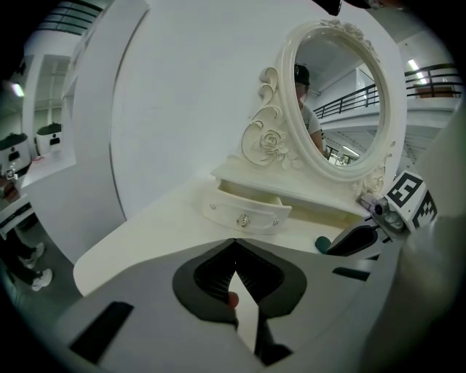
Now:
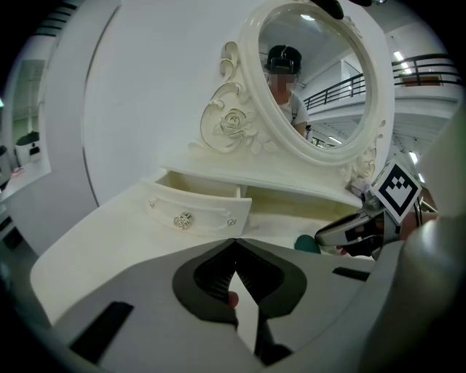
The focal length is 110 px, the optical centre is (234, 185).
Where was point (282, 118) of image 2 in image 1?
[308, 140]
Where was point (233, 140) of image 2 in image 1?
[268, 156]
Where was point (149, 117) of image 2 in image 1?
[189, 126]
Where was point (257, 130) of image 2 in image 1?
[288, 149]
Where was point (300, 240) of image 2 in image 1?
[319, 240]
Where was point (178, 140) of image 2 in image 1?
[217, 150]
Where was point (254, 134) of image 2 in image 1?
[285, 152]
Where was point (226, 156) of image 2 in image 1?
[260, 169]
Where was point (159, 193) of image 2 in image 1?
[224, 199]
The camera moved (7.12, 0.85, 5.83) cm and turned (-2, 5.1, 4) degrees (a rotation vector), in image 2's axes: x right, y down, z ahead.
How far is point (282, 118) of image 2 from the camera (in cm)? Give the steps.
In image 1: (308, 140)
Lens distortion: too large to triangulate
Depth ≈ 23.1 cm
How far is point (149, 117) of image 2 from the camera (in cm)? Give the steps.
In image 1: (189, 126)
Lens distortion: too large to triangulate
Depth ≈ 28.0 cm
